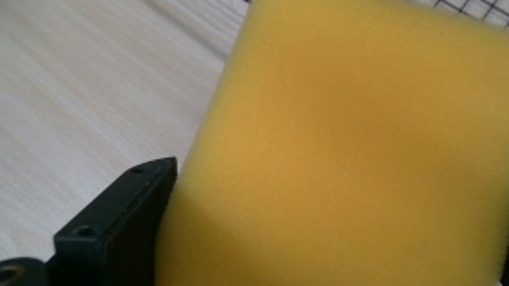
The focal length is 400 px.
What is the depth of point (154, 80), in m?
0.232
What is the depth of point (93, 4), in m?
0.248
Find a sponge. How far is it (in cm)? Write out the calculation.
Pixel: (357, 187)
Endpoints: (186, 160), (506, 246)
Size in pixels = √((506 - 186)² + (246 - 160)²) = 331 px
Actual size ≈ 6.2 cm
Depth = focal length × actual size / size in pixels = 400 × 6.2 / 331 = 7.5 cm
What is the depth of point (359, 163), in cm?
7.2
